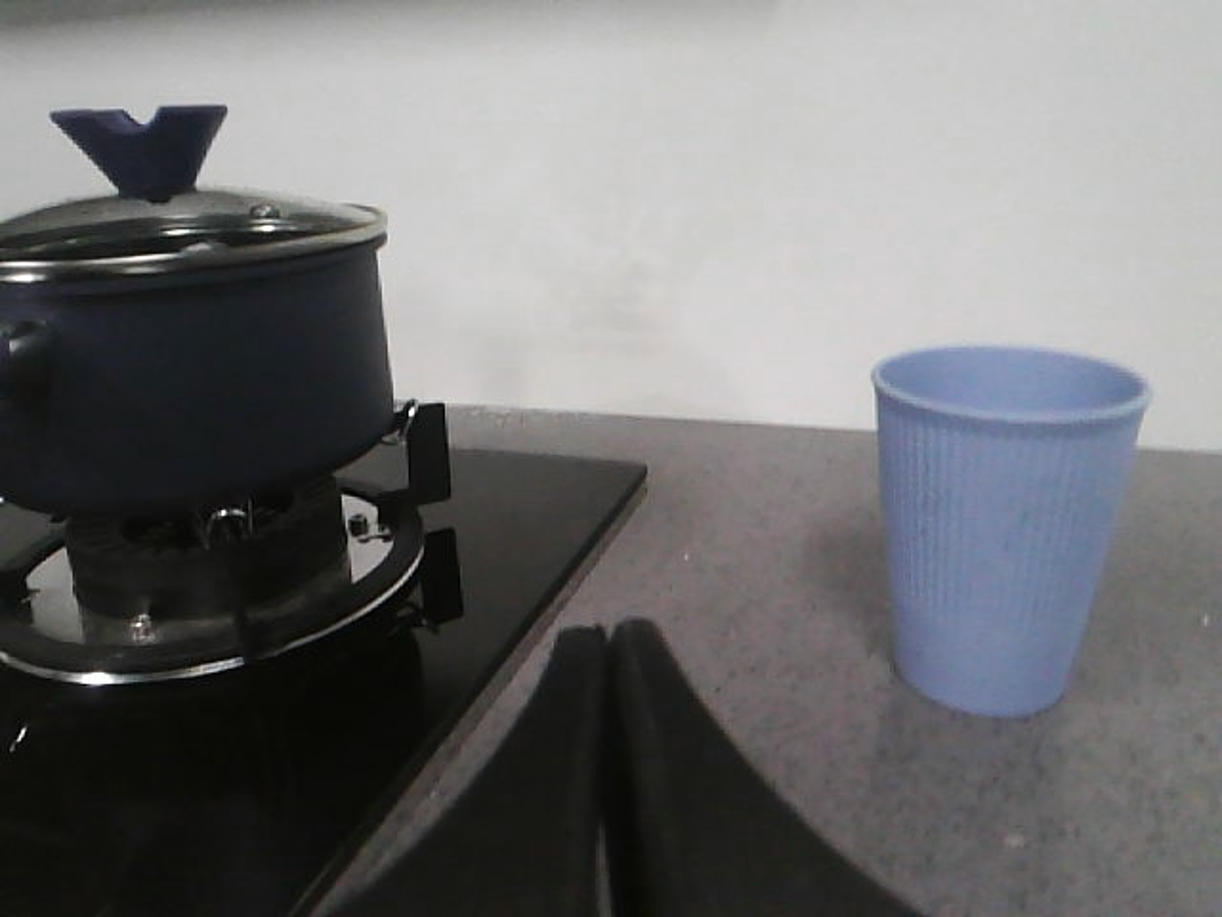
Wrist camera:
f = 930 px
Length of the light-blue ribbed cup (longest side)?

12.6 cm

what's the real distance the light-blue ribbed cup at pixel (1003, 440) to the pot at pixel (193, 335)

25.6 cm

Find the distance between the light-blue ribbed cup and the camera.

27.4 cm

